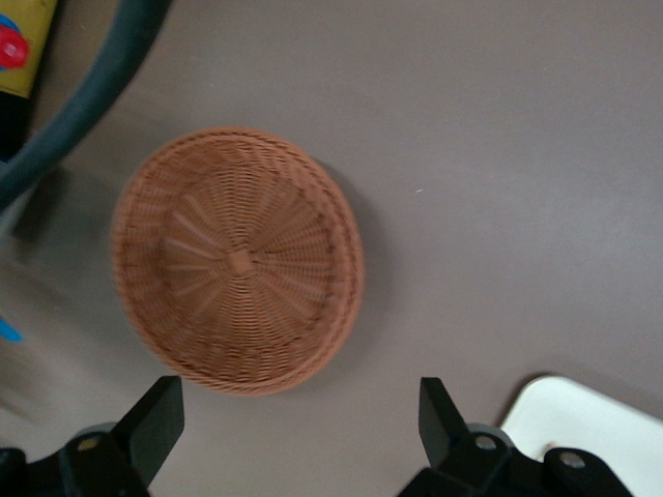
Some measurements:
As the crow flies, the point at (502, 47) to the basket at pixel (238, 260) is 35.8 centimetres.
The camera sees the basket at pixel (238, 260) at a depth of 47.3 centimetres.
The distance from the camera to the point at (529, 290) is 42.0 centimetres.
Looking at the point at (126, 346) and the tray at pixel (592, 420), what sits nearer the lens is the tray at pixel (592, 420).
